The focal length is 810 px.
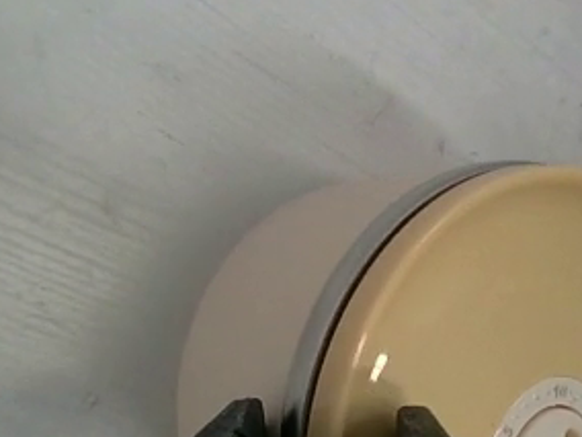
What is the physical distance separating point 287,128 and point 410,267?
3.47 inches

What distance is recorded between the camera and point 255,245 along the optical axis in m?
0.201

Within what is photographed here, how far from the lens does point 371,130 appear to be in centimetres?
23.4

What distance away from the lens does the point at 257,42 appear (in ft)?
0.716

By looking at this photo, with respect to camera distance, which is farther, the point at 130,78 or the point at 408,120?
the point at 408,120

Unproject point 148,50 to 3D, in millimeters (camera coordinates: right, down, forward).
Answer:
(-34, -40, 204)

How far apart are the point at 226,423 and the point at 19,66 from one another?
103 millimetres

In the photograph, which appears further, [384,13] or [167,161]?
[384,13]

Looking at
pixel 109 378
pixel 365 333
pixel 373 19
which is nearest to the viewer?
pixel 365 333

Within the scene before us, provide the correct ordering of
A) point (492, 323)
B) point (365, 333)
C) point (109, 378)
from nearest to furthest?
1. point (365, 333)
2. point (492, 323)
3. point (109, 378)

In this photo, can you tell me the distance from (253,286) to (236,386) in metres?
0.025

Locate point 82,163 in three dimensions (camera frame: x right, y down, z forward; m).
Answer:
(-0.048, -0.012, 0.195)

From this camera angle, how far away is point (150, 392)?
0.198 metres

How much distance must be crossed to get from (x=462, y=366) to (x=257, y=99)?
97mm

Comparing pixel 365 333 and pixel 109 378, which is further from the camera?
pixel 109 378

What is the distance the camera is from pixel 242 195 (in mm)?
213

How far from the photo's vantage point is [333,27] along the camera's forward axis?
0.752 ft

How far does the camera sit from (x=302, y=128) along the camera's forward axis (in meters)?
0.223

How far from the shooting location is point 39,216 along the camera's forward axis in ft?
0.620

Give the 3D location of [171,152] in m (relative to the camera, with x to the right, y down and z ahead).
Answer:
(-0.029, -0.016, 0.205)

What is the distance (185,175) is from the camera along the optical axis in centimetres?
20.6

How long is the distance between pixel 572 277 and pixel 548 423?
1.25 inches

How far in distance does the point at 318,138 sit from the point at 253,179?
23mm
